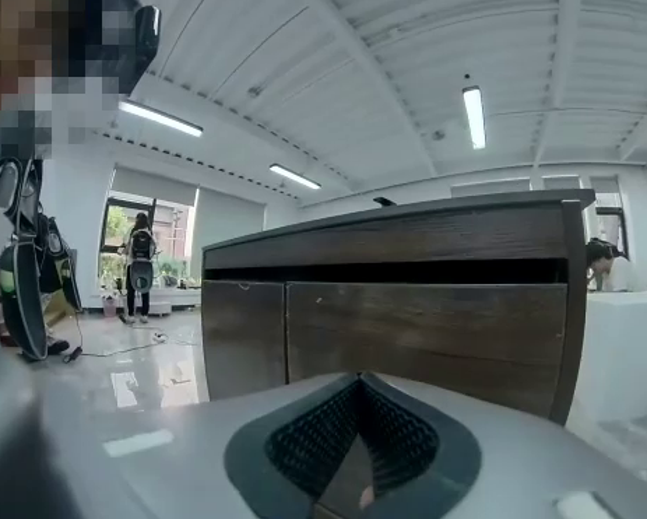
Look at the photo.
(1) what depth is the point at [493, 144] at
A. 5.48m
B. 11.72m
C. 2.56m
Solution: C
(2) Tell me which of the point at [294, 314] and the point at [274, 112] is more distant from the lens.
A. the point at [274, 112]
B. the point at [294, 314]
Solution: A
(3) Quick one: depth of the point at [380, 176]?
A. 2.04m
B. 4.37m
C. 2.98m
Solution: B
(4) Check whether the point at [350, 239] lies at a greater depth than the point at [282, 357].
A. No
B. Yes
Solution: A
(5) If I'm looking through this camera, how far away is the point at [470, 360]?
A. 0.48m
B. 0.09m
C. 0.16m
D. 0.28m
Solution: C
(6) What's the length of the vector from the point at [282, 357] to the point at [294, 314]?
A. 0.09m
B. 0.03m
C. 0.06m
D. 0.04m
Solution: A
